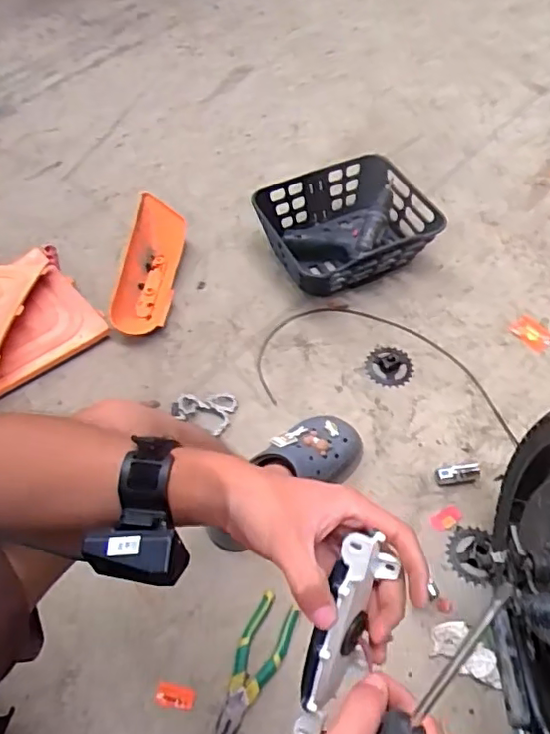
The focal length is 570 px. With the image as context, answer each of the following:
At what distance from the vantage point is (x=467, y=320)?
44.10 inches

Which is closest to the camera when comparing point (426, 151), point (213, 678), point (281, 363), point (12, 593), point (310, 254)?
point (12, 593)

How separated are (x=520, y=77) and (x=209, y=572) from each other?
1509 mm

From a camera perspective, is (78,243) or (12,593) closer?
(12,593)

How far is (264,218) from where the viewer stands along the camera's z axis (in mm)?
1129

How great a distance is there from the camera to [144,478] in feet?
1.306

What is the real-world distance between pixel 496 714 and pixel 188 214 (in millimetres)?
1098

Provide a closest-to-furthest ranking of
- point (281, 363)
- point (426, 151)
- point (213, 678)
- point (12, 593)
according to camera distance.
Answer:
1. point (12, 593)
2. point (213, 678)
3. point (281, 363)
4. point (426, 151)

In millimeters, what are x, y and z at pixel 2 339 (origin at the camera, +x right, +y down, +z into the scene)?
(-485, -49, 1016)

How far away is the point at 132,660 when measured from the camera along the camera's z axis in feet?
2.556

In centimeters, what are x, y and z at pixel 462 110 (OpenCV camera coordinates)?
(49.2, -67.2, 149.6)

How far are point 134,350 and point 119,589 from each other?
43.5 cm

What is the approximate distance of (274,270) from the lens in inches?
46.07

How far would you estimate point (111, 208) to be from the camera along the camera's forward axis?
4.397ft

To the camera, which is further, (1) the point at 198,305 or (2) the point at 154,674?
(1) the point at 198,305

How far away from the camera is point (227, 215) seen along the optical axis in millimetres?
1308

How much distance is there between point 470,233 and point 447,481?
1.906 feet

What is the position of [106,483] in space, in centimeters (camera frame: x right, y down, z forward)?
(-12.1, 8.3, 41.0)

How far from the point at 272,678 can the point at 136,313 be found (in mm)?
689

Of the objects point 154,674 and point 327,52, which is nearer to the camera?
point 154,674

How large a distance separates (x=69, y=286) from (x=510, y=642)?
943mm

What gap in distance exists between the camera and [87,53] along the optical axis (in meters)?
1.735

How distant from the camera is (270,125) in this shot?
4.798 ft
